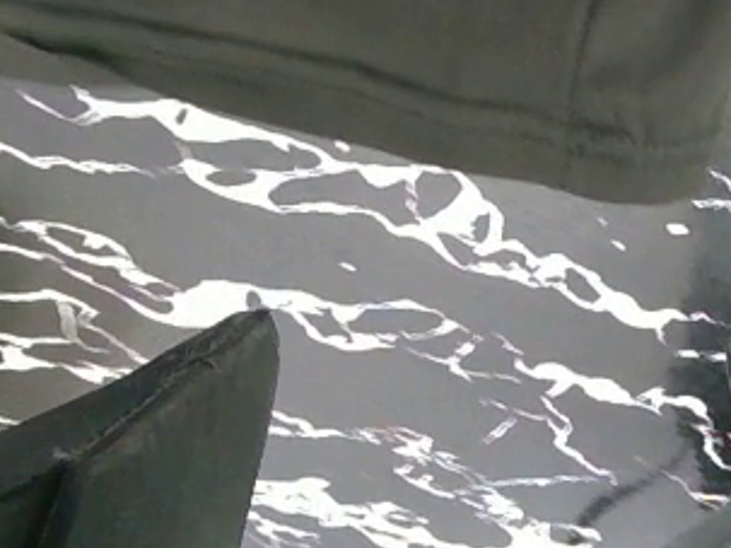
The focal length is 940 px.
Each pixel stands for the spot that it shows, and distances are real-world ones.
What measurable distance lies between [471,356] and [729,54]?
0.12 m

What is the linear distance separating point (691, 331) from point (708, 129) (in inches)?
2.87

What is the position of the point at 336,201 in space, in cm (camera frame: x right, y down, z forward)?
(-0.6, -1.8, 23.6)

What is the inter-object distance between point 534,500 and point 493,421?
45mm

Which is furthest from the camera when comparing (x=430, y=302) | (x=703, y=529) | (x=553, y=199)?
(x=703, y=529)

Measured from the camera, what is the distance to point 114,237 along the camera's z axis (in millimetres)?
259

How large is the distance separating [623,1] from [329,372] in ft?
0.48

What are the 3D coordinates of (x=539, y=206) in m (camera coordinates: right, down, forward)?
(0.043, -0.016, 0.226)

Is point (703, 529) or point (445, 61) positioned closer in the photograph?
point (445, 61)

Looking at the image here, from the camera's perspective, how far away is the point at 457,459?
305 mm

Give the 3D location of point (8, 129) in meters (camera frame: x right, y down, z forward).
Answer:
(-0.084, -0.035, 0.238)

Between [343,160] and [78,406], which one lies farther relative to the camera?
[343,160]

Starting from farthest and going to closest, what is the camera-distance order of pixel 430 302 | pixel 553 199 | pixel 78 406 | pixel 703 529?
pixel 703 529 → pixel 430 302 → pixel 553 199 → pixel 78 406

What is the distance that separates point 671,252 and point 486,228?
0.05 meters

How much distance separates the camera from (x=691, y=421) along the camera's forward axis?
27.3cm

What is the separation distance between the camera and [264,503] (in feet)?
1.12

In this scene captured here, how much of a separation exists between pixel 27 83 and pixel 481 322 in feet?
0.42

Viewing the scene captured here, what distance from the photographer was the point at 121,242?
0.853 feet

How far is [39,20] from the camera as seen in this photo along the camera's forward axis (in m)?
0.21

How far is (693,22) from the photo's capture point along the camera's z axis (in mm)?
181

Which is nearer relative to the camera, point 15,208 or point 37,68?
point 37,68

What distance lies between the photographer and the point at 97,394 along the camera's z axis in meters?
0.11

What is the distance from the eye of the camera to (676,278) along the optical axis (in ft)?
0.77
